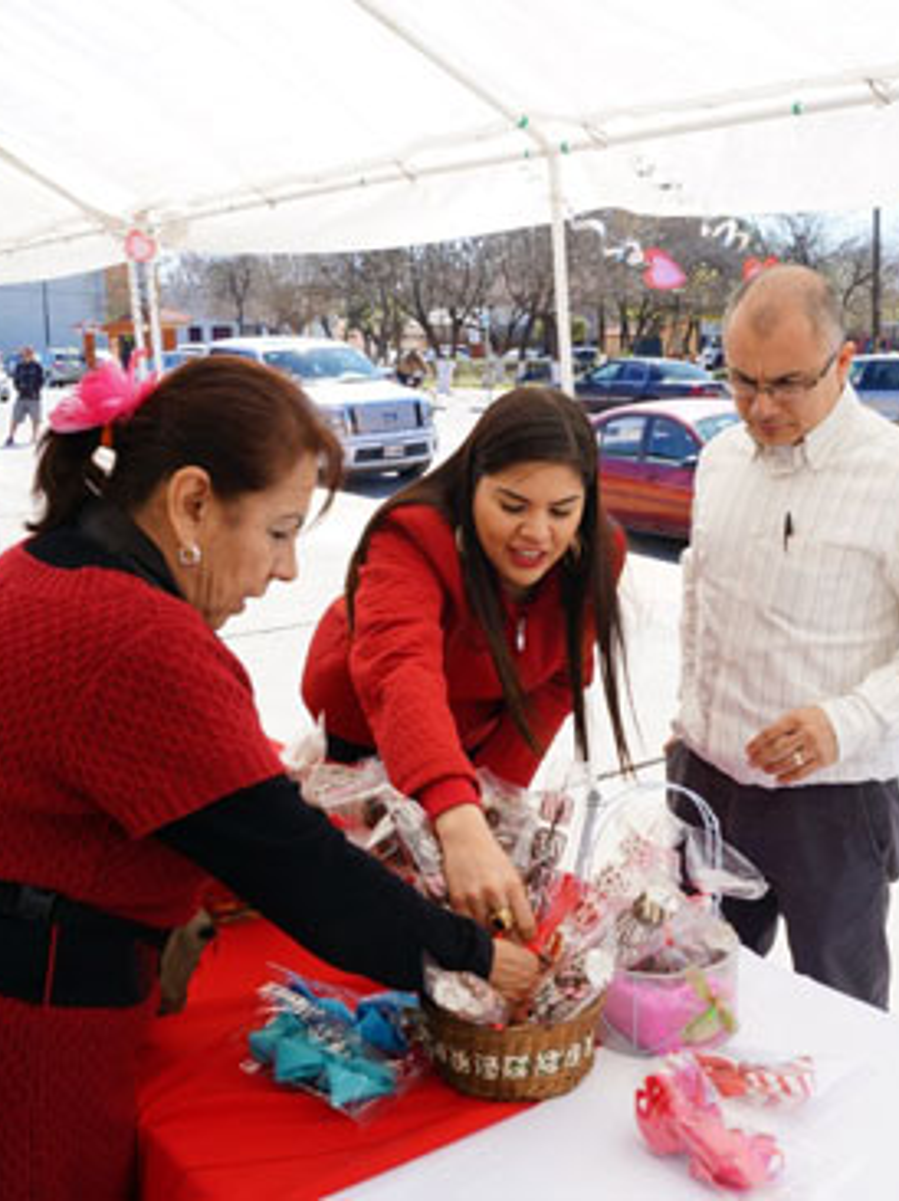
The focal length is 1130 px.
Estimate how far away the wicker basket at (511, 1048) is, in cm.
141.5
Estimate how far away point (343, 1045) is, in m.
1.49
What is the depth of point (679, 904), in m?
1.59
